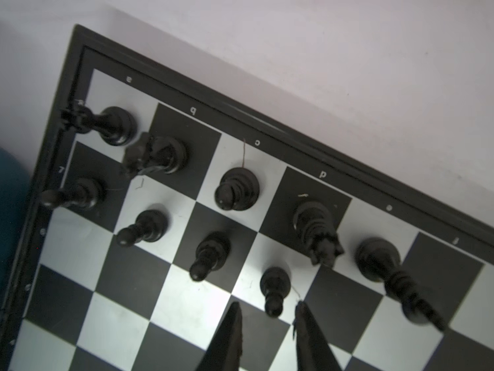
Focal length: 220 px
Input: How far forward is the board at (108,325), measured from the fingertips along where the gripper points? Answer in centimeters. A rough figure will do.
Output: 2cm
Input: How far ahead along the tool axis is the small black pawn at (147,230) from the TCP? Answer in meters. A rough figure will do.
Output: 0.03m
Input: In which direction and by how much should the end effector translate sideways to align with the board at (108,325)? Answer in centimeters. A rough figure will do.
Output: 9cm left
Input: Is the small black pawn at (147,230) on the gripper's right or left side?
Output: Left
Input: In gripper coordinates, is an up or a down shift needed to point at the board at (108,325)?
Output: Down
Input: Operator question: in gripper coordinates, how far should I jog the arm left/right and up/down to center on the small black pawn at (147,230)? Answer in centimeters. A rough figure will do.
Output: 6cm left; 2cm up
